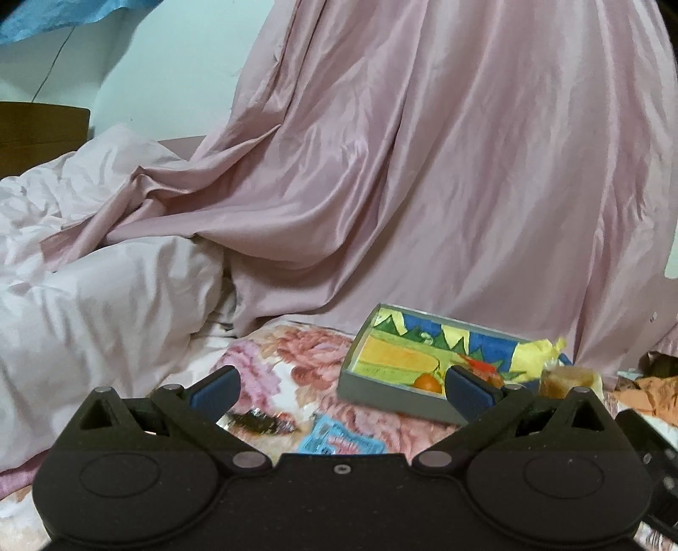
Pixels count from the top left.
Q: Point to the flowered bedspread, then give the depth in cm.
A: (296, 360), 39.8 cm
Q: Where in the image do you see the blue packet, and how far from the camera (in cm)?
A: (339, 439), 33.6 cm
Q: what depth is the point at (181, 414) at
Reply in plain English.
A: 7.6 cm, roughly.
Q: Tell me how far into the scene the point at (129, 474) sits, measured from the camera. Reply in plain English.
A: 4.5 cm or so.
